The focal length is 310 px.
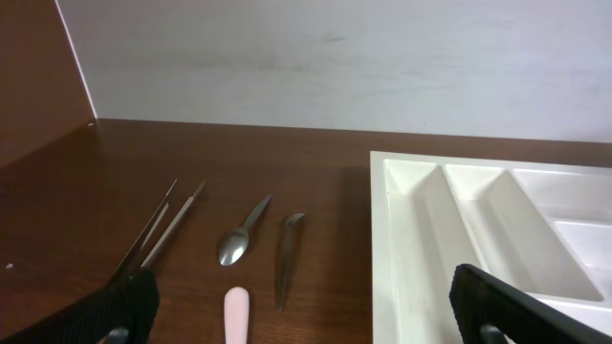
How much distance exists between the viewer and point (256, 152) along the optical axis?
53.8 centimetres

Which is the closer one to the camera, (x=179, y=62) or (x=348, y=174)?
(x=348, y=174)

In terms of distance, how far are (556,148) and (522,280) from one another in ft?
1.181

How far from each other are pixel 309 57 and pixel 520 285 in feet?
1.490

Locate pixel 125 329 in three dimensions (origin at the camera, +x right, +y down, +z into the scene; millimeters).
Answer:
(-48, 41, 81)

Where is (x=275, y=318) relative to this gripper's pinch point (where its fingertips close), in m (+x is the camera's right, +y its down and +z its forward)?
(-0.026, 0.094, 0.175)

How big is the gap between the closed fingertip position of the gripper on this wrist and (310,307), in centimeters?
20.5

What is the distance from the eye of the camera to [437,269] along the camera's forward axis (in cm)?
31.8

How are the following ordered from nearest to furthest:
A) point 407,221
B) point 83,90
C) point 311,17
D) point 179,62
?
point 407,221 < point 311,17 < point 179,62 < point 83,90

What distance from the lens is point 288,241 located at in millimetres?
351

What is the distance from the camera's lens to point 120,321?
77 mm

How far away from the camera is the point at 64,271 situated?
1.032 ft

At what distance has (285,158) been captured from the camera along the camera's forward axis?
52.1 centimetres

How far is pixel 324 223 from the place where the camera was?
379 mm

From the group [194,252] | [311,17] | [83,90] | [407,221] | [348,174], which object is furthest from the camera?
[83,90]

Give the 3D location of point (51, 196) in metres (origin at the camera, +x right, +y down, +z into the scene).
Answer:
(-0.356, 0.033, 0.427)

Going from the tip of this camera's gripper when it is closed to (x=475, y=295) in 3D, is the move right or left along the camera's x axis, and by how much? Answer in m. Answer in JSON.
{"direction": "right", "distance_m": 0.046}

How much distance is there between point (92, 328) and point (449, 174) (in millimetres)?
417

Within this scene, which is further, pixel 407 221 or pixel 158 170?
pixel 158 170

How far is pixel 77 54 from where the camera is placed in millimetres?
603

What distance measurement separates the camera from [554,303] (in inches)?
9.05

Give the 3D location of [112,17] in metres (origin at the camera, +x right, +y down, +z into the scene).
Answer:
(-0.354, -0.282, 0.559)

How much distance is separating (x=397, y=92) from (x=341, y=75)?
0.348ft

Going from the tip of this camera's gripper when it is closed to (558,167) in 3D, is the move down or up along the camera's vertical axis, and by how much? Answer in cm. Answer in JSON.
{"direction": "up", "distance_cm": 4.0}

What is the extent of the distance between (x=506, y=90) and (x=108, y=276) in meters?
0.646

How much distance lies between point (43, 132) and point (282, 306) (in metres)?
0.560

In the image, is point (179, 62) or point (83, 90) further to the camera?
point (83, 90)
